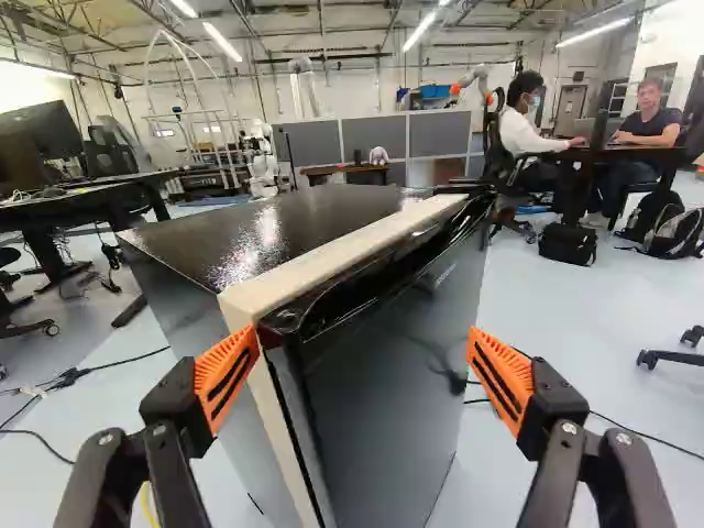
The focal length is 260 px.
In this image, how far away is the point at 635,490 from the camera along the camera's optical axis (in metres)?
0.080

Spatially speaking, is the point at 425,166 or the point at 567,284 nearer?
the point at 567,284

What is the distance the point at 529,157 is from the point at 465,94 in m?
2.260

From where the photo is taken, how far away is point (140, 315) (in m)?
1.655

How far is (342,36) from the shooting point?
19.550ft

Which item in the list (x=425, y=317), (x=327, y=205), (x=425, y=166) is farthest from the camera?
(x=425, y=166)

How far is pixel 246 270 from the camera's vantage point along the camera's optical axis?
229 mm

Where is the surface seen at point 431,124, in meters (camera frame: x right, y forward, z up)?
(0.877, 3.367, 1.927)

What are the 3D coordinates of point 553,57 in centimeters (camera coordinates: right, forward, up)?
(452.4, 608.2, 516.3)

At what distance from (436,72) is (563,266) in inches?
269.63

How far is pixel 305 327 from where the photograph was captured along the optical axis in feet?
0.541

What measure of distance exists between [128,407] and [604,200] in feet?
11.897

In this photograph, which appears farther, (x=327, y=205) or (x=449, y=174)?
(x=449, y=174)

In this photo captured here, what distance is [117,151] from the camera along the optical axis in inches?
77.13

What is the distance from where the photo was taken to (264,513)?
65.2 cm

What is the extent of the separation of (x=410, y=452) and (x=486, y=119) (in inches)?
101.09

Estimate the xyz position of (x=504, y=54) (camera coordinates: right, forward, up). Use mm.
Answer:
(3484, 6388, 5456)

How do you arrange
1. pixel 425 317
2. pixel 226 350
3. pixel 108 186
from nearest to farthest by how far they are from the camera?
1. pixel 226 350
2. pixel 425 317
3. pixel 108 186

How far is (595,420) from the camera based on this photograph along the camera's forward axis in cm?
88.2

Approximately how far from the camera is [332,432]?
0.694 ft

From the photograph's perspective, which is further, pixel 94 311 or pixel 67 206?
pixel 94 311

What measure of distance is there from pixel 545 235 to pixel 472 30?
22.825 feet

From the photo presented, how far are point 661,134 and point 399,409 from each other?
3.258 metres
